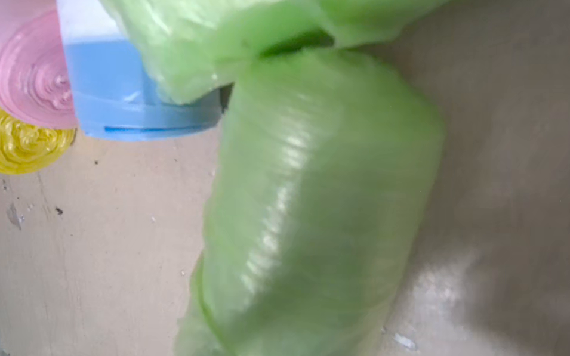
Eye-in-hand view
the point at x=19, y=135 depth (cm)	18.0
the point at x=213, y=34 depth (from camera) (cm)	8.5
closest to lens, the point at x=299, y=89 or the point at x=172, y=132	point at x=299, y=89
